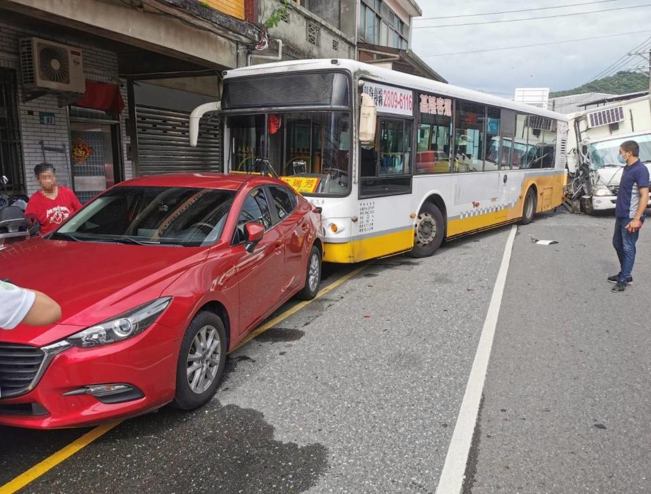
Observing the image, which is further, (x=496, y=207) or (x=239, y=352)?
(x=496, y=207)

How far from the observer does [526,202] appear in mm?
13383

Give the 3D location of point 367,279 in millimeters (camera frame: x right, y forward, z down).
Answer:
(599, 7746, 468)

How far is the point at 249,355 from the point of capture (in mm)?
4797

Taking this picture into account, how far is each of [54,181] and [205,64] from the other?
6066mm

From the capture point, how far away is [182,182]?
5.08 m

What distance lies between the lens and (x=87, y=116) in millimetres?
10047

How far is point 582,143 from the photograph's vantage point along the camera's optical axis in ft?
54.3

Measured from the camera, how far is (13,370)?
2.97 meters

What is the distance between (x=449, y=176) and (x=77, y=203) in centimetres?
609

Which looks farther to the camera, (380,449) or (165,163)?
(165,163)

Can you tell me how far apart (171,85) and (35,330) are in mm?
10427

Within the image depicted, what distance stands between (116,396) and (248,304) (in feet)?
4.93

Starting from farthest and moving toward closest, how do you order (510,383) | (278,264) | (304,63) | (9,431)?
(304,63) → (278,264) → (510,383) → (9,431)

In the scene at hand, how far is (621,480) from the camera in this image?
9.73 feet

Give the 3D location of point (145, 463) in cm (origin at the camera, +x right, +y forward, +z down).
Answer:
(-104, 311, 125)

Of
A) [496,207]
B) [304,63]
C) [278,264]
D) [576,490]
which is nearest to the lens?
[576,490]

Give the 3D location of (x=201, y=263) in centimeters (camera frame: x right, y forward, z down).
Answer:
(-89, 384, 12)

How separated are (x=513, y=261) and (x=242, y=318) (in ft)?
19.9

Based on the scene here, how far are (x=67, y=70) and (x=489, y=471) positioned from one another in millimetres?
8482

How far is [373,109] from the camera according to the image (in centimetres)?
677

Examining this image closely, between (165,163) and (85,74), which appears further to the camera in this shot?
(165,163)

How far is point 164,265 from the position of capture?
145 inches
